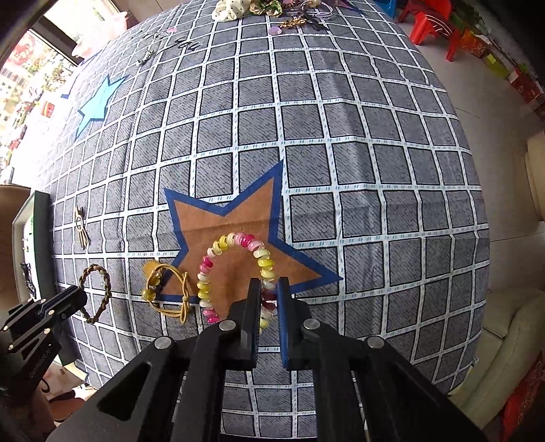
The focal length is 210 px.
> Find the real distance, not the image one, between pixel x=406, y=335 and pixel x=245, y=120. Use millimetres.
380 mm
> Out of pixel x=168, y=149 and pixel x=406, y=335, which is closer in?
Pixel x=406, y=335
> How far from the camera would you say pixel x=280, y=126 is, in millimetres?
254 mm
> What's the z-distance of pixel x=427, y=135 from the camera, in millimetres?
229 mm
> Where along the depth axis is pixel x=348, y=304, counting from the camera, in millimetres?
234 mm
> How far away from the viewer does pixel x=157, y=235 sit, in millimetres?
268 mm
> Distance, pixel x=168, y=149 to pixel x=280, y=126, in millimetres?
169 mm
